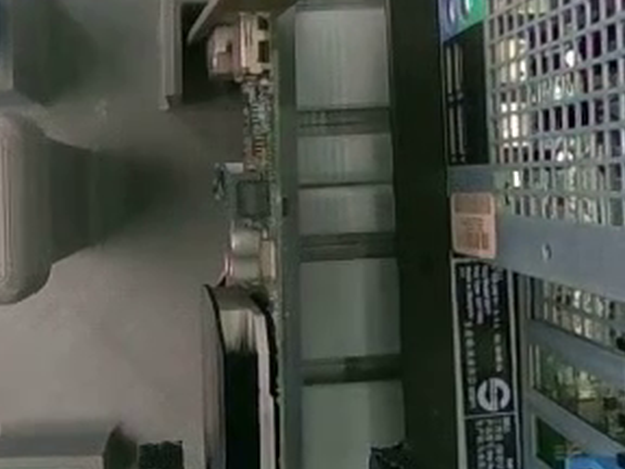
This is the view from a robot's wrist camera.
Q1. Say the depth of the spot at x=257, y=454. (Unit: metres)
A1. Looks like 0.193 m.

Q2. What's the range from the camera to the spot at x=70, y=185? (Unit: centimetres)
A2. Roughly 21.7 cm.

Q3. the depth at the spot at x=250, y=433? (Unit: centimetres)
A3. About 19.2 cm from the camera.

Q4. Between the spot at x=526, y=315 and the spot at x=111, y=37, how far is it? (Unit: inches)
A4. I'd say 6.0 in.

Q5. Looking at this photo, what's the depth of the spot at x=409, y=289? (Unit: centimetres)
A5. About 26.2 cm.

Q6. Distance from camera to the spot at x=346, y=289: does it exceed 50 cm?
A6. No.

